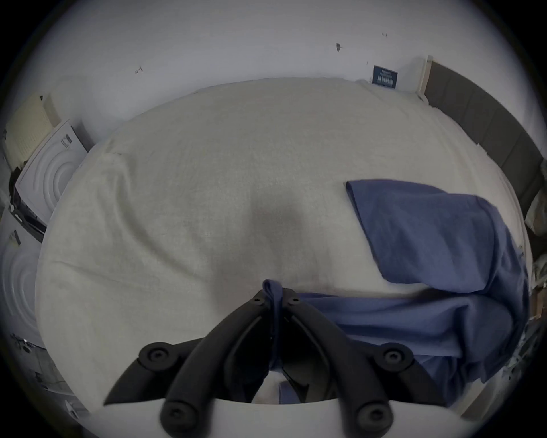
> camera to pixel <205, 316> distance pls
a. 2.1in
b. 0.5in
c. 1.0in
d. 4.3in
d.
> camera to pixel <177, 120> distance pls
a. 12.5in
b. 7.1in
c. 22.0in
a.
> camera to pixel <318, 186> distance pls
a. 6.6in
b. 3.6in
a.
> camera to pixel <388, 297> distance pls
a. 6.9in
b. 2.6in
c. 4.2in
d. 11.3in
c.
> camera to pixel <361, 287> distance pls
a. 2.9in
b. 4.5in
b.
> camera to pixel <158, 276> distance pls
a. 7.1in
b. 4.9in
b.
